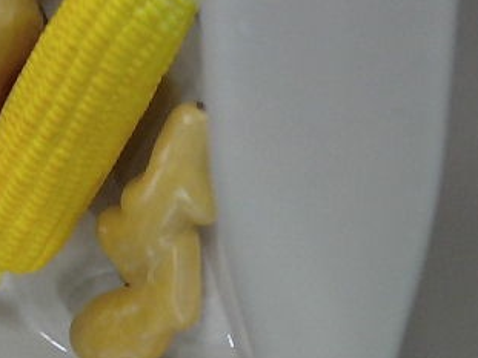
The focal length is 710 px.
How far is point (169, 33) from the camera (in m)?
0.278
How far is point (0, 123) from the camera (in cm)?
29.8
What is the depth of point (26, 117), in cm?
28.9
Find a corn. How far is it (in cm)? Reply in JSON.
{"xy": [103, 54], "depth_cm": 27.5}
